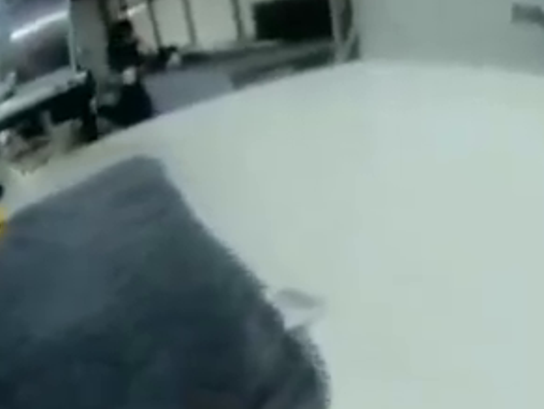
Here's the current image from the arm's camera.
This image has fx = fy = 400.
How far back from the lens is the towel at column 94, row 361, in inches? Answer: Depth: 5.5 inches.
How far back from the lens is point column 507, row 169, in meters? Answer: I'd estimate 0.312 meters.
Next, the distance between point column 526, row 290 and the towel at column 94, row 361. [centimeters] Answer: It's about 21.0 centimeters.
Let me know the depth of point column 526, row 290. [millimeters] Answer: Close to 174 millimeters.
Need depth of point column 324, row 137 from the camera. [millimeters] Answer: Its depth is about 454 millimeters.
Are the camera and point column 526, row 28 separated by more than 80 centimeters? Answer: yes
